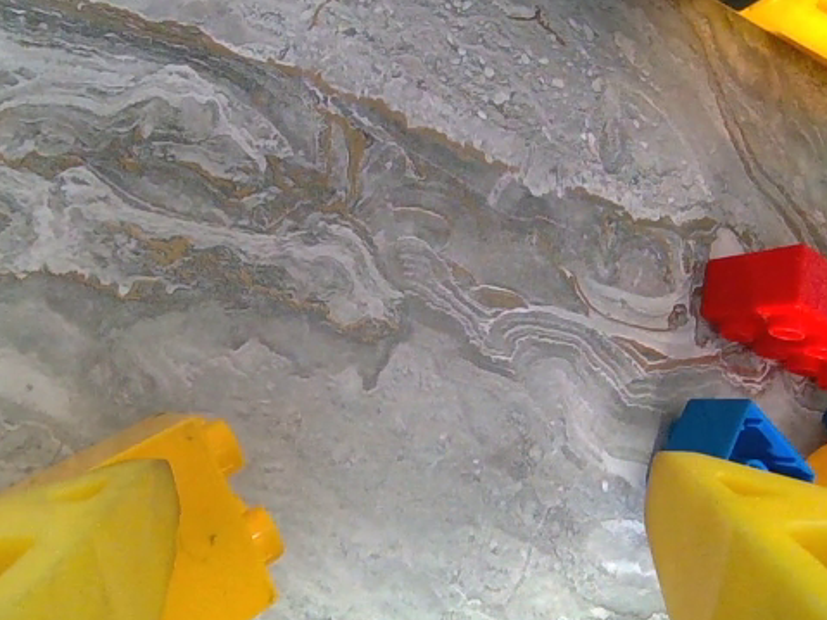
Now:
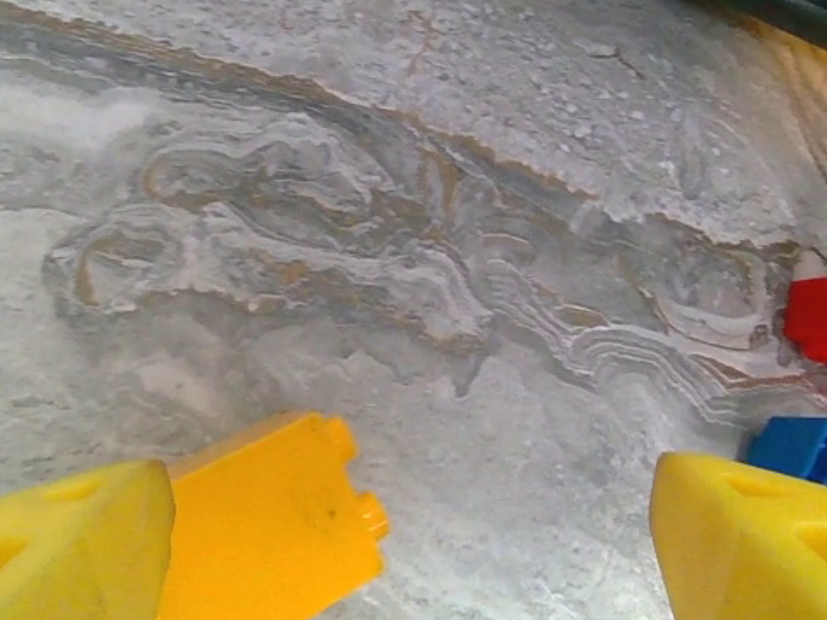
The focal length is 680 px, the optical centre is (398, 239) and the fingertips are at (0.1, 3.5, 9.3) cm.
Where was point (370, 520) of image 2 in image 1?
[259, 542]
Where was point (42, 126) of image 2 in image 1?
out of view
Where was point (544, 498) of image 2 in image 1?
[460, 496]
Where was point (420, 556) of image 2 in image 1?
[322, 571]
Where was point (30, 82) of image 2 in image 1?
out of view
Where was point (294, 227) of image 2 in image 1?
[174, 197]
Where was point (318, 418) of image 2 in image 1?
[196, 424]
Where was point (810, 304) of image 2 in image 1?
[728, 283]
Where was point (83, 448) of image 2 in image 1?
out of view
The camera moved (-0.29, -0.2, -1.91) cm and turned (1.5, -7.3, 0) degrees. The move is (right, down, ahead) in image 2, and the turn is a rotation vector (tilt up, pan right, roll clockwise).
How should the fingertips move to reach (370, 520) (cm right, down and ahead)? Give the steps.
Same point in image 1: (259, 542)
Lens distortion: small
With the camera's turn undone = (259, 542) rotated by (-1.5, 7.3, 0) degrees = (346, 558)
Shift in y = 558 - 520 = 38 px
Pixels from centre = 558 - 239 = 319 px
Depth = (focal length * move down - pixels from centre * move ahead) / shift = (680 * (-0.2) - 319 * (-1.91)) / 38 = (-136 - (-609.29)) / 38 = 473.29 / 38 = 12.5 cm
Right of the camera = (x - centre x) * depth / focal length = (370 - 398) * 12.5 / 680 = -0.5 cm
Down from the camera = (y - centre y) * depth / focal length = (520 - 239) * 12.5 / 680 = 5.2 cm
From the fingertips = (right, down, depth) - fingertips = (-0.5, 5.2, 12.5) - (0.1, 3.5, 9.3) = (-0.6, 1.7, 3.2) cm
Between the fingers? no
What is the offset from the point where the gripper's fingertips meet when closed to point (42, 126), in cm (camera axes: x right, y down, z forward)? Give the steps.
Same point in image 1: out of view, so can't triangulate
Depth ≈ 14.9 cm
Right of the camera = (x - centre x) * depth / focal length = (42 - 398) * 14.9 / 680 = -7.8 cm
Down from the camera = (y - centre y) * depth / focal length = (126 - 239) * 14.9 / 680 = -2.5 cm
From the fingertips = (right, down, depth) - fingertips = (-7.8, -2.5, 14.9) - (0.1, 3.5, 9.3) = (-7.9, -6.0, 5.6) cm
Between the fingers? no
